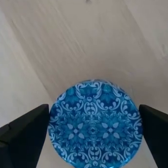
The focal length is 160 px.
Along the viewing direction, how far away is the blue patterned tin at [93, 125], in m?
0.100 meters
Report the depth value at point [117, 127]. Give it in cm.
9.9 centimeters
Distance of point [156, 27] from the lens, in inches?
4.8 inches
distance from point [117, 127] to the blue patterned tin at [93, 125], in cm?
1.5 centimeters
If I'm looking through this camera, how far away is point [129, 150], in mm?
99 millimeters
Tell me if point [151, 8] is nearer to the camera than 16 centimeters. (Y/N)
Y
